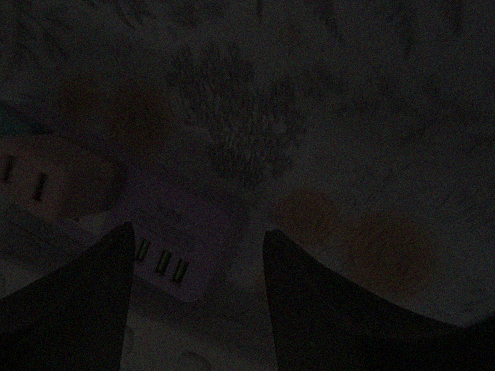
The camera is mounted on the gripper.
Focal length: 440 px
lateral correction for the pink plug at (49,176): left
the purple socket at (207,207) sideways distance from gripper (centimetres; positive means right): 0.3
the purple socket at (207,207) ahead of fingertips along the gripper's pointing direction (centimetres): 3.9
